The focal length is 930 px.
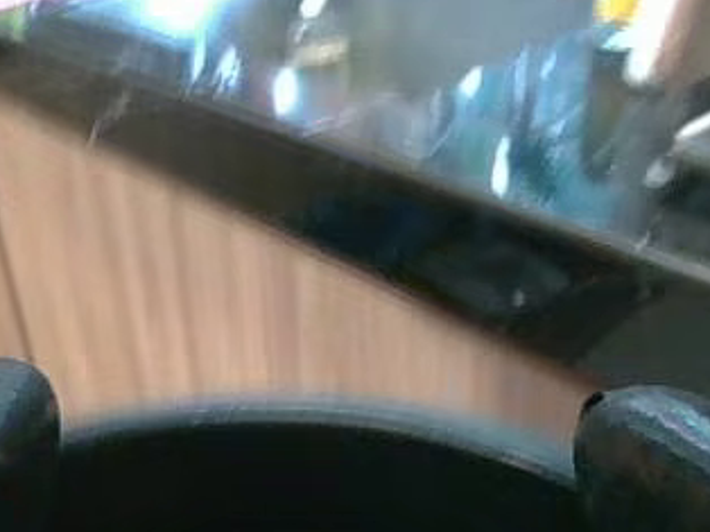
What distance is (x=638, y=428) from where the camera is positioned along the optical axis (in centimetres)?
9.2

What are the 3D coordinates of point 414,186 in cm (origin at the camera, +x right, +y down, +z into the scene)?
(3.7, -5.0, 60.5)

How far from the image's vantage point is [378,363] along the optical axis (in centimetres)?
69.7

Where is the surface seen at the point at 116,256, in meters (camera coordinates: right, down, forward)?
(-0.243, -0.010, 0.926)

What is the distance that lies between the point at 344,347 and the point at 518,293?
19.7 cm

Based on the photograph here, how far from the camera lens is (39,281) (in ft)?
3.482

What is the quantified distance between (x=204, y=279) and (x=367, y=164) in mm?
264

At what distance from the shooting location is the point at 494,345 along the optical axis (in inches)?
23.41

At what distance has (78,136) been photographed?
0.893m

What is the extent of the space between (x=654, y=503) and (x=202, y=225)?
750 mm

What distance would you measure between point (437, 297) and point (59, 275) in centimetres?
55.6

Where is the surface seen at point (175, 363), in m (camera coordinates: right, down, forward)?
(-0.180, 0.097, 0.915)

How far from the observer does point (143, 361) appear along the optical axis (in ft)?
3.131

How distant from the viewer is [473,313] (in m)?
0.596

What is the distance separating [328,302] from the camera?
722mm

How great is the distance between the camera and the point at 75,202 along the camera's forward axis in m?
0.937
